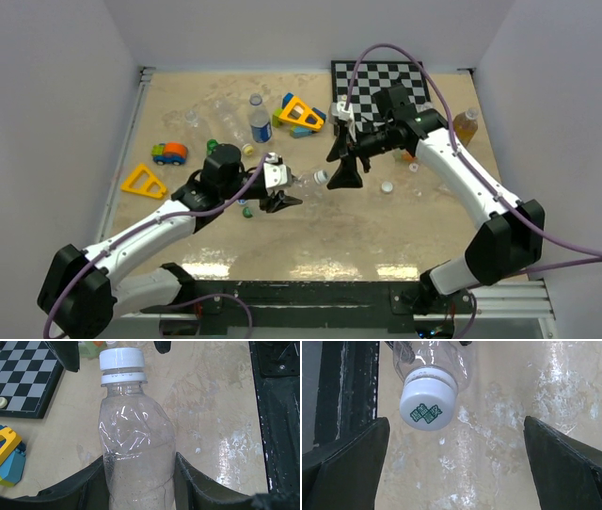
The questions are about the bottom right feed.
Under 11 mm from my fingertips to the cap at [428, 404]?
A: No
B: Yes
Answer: A
